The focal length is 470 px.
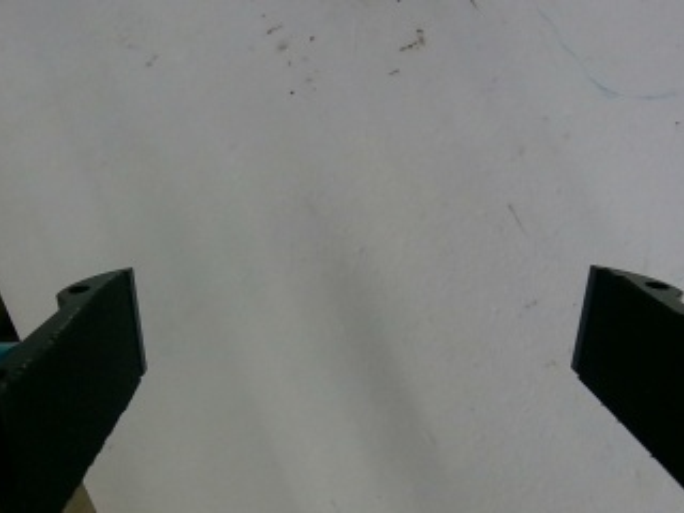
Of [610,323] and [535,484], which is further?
[535,484]

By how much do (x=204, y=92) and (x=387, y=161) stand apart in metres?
0.098

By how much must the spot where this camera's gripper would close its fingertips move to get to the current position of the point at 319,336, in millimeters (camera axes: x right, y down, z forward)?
(-11, 31, 102)

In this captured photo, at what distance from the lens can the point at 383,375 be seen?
0.213m

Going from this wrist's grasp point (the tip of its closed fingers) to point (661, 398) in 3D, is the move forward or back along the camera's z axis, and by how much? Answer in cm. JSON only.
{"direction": "back", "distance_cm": 3.0}

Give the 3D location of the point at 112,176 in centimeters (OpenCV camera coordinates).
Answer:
(-11.5, -4.0, 22.4)

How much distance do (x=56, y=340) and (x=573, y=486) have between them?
0.220 meters

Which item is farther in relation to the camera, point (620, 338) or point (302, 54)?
point (302, 54)

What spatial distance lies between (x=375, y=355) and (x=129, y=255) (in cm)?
12.7

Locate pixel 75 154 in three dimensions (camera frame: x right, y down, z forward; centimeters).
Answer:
(-13.5, -5.2, 22.6)

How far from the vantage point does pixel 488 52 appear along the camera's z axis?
0.745 ft

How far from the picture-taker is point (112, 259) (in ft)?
0.720

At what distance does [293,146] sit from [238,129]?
0.096 feet

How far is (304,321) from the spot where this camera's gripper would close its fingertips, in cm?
10.7

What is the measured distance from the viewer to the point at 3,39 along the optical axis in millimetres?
234

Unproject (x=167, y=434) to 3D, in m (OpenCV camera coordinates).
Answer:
(-0.082, 0.083, 0.211)

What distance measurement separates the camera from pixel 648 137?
223 mm

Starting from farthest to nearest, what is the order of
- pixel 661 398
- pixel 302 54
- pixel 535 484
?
pixel 302 54
pixel 535 484
pixel 661 398

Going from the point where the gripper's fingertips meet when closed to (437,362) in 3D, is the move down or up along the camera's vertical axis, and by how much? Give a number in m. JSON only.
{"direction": "down", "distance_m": 0.041}

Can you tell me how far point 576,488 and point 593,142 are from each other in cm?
15.5

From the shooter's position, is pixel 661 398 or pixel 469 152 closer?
pixel 661 398

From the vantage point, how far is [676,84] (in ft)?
0.737

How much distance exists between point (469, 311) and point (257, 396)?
0.342ft

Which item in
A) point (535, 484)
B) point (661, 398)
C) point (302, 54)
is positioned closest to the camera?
point (661, 398)

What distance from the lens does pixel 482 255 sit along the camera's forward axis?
8.58 inches

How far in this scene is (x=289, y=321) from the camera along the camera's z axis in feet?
0.707

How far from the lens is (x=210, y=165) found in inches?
8.80
